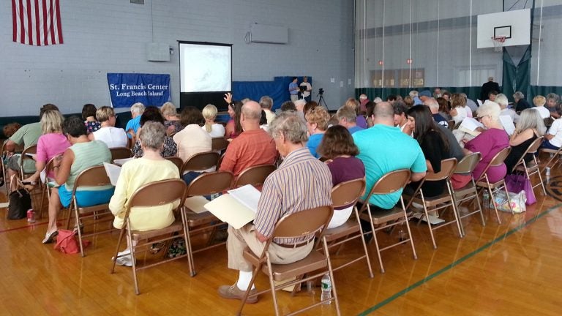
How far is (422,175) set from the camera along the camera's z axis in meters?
3.96

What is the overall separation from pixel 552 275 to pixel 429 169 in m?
1.28

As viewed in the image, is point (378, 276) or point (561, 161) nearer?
point (378, 276)

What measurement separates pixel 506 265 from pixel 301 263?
203cm

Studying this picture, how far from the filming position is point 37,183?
649 centimetres

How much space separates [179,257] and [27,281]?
3.77 feet

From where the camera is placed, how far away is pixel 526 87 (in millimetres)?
13070

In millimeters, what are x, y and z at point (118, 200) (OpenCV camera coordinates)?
(-1177, 311, 3320)

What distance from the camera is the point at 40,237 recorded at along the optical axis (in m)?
4.52

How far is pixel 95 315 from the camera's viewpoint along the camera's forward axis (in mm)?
2998

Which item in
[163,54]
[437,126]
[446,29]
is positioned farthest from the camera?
[446,29]

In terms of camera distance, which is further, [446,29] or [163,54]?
[446,29]

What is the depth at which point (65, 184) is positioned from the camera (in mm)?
4152

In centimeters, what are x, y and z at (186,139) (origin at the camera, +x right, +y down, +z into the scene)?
(-103, -20, 496)

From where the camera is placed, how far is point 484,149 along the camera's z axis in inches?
194

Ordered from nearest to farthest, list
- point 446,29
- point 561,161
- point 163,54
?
1. point 561,161
2. point 163,54
3. point 446,29

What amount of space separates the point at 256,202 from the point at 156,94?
10.1m

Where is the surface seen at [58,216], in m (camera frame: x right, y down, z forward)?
(-2.55, 0.67, 5.25)

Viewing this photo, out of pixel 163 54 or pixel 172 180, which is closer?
pixel 172 180

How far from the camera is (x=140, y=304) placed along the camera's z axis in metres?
3.16

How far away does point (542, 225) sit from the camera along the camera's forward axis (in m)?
4.85

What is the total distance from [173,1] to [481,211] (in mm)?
10317

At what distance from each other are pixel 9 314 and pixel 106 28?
9.60m
